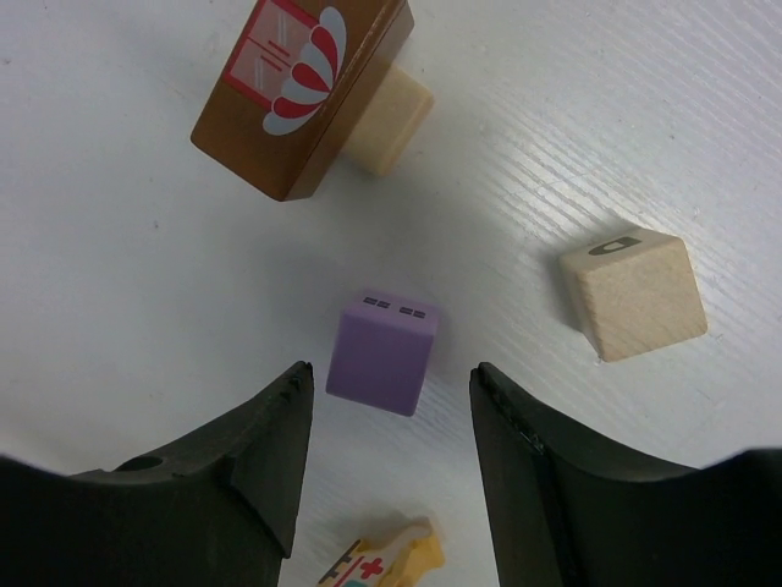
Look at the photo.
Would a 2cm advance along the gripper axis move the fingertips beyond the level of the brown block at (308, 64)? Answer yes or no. no
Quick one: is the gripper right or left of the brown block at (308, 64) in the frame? right
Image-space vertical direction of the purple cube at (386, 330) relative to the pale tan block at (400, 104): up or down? down
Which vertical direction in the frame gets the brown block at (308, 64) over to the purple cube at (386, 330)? down
